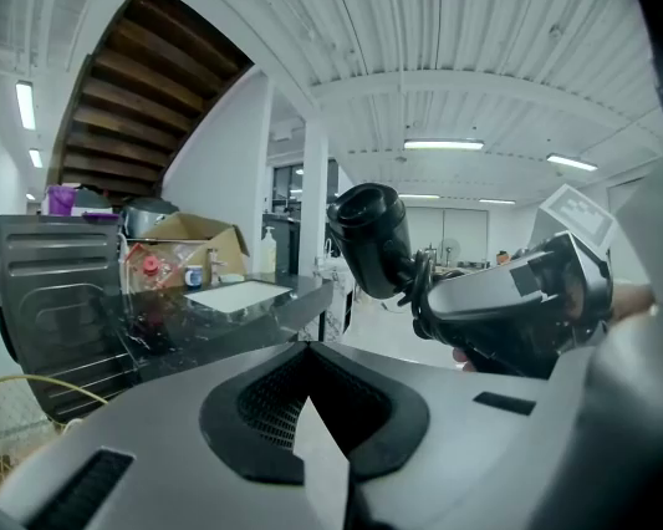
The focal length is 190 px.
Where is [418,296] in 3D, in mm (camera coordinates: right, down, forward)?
(74, 27, 156)

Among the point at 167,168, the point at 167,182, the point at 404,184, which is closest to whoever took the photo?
the point at 167,168

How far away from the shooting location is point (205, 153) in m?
1.492

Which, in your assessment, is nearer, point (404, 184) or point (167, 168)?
point (167, 168)

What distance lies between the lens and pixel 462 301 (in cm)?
11.8

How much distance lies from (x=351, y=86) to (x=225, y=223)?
194.2 centimetres

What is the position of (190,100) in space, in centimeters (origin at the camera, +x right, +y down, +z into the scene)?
(-130.8, -158.1, 109.5)

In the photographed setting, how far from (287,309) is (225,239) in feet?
1.738

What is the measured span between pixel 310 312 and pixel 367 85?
2.199 metres

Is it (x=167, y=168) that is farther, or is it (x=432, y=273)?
(x=167, y=168)

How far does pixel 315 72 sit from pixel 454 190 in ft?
14.317

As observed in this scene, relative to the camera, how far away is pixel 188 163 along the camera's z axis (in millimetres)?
1581

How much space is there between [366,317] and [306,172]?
2311mm

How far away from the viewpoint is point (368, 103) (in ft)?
6.384

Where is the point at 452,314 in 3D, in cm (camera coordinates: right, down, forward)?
(8.2, 3.4, 11.9)

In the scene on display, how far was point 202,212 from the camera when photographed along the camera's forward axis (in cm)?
157.2

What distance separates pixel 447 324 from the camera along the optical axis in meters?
0.121

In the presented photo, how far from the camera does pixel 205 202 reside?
5.065ft

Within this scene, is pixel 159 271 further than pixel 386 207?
Yes

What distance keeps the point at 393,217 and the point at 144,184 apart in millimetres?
3027

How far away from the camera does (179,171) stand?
1.638 meters

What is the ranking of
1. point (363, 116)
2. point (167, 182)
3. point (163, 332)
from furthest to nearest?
point (363, 116), point (167, 182), point (163, 332)

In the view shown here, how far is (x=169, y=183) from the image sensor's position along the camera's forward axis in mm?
1720
